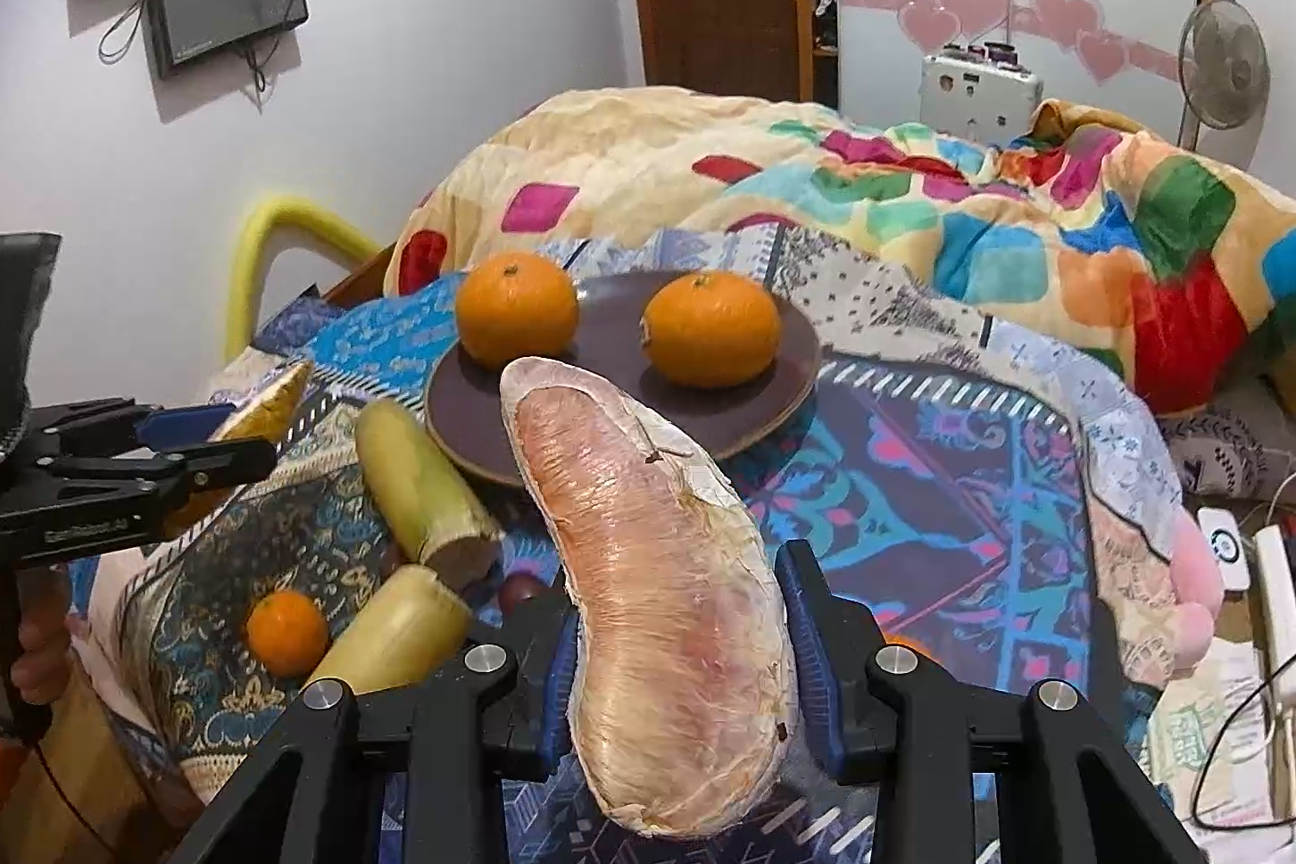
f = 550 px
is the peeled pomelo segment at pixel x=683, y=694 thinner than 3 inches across yes
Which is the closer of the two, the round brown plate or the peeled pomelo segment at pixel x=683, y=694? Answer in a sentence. Between the round brown plate and the peeled pomelo segment at pixel x=683, y=694, the one more in the foreground is the peeled pomelo segment.
